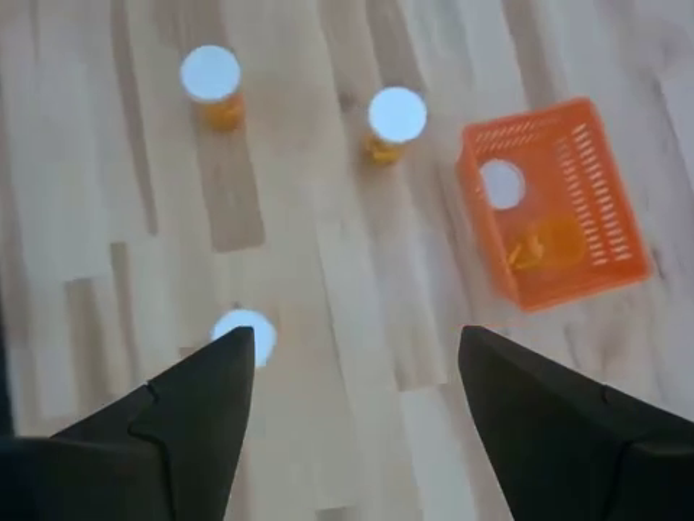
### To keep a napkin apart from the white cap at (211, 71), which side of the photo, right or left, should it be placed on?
right

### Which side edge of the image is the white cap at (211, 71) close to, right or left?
left

